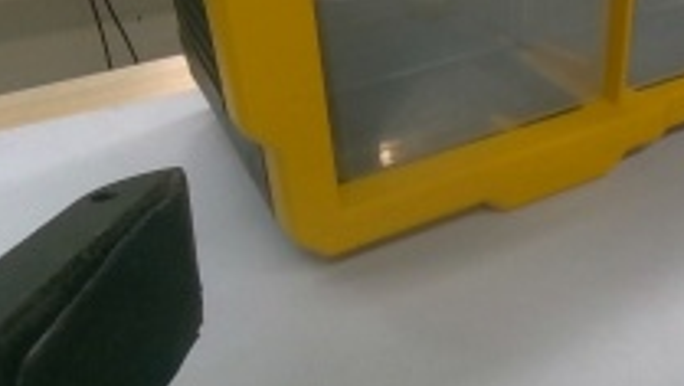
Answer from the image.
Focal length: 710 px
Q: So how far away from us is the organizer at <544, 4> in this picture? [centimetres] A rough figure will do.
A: 23
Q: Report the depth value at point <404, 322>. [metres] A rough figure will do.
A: 0.22
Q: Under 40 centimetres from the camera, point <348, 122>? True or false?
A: True
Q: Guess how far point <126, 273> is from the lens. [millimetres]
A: 81
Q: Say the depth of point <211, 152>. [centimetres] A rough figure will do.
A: 31
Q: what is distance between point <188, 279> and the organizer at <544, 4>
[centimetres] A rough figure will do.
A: 18
